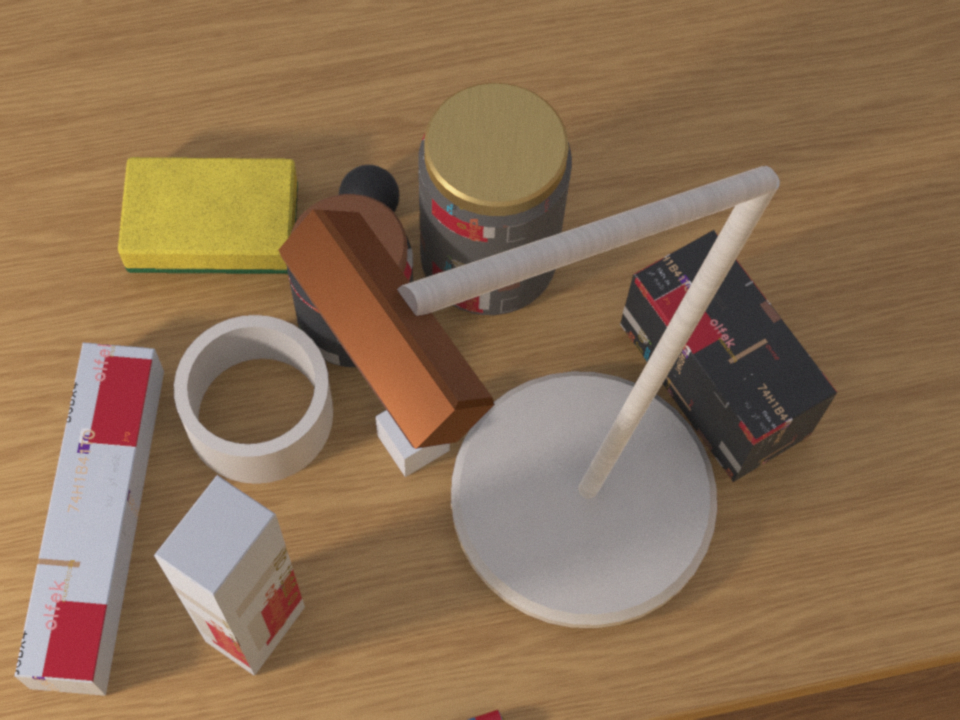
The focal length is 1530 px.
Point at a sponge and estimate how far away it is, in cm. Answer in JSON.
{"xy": [207, 215], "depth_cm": 97.4}
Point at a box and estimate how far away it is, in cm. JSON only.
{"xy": [91, 521], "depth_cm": 88.3}
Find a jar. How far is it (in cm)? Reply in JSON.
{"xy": [491, 185], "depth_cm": 85.8}
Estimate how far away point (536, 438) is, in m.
0.931
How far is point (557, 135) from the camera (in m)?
0.872
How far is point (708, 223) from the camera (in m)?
1.015
